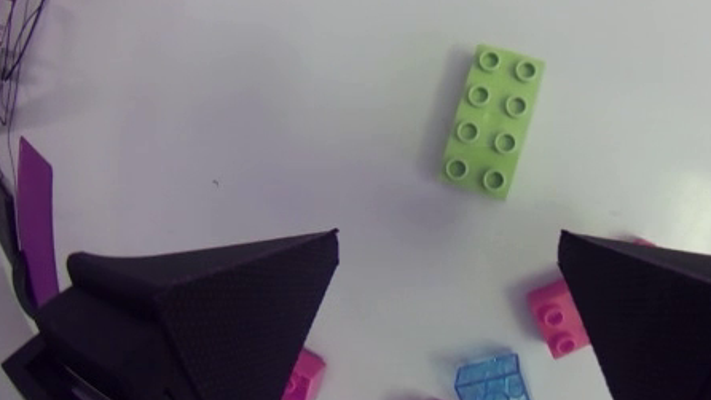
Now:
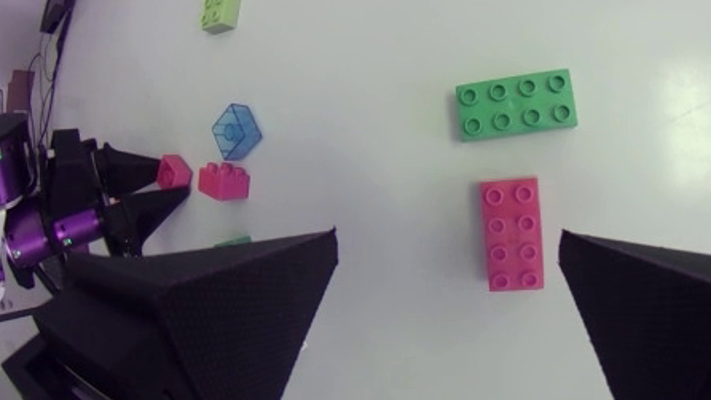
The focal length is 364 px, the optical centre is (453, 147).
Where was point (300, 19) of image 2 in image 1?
hidden
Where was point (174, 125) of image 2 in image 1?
hidden
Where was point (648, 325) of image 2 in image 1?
on the gripper
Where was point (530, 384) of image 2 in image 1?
out of view
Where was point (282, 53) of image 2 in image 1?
hidden
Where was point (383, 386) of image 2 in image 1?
out of view
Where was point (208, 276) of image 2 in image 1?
on the gripper
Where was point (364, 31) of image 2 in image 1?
out of view
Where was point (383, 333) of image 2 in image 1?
out of view
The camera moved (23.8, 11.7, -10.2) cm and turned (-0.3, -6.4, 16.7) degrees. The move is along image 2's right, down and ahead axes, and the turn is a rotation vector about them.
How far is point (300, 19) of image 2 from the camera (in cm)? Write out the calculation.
In image 1: hidden, so can't triangulate
Depth by eye ≈ 24.7 cm
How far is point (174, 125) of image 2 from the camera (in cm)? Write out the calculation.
In image 1: hidden, so can't triangulate
Depth by eye ≈ 28.6 cm
